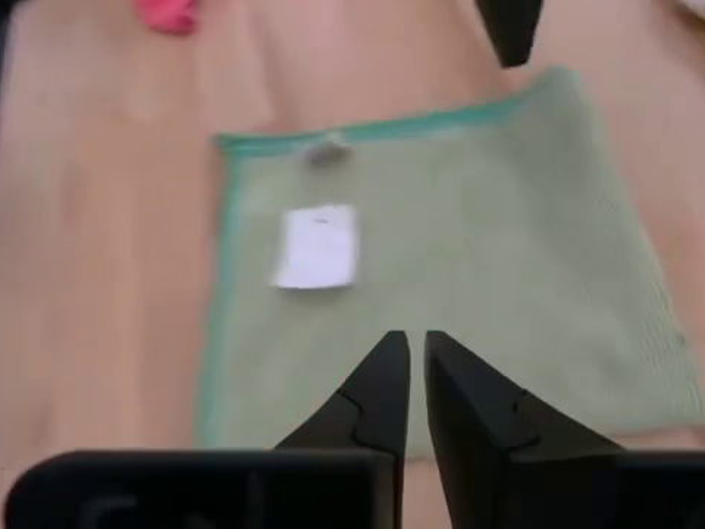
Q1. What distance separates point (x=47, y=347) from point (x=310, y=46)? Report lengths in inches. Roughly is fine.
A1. Approximately 9 in

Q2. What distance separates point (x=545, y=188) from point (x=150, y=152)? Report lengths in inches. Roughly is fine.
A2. Approximately 9 in

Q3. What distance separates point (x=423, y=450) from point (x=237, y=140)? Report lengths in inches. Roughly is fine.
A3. Approximately 8 in

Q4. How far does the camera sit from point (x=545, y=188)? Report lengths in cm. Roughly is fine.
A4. Approximately 24 cm

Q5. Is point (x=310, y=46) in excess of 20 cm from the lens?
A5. Yes

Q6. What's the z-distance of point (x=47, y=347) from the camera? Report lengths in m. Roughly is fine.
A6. Approximately 0.25 m

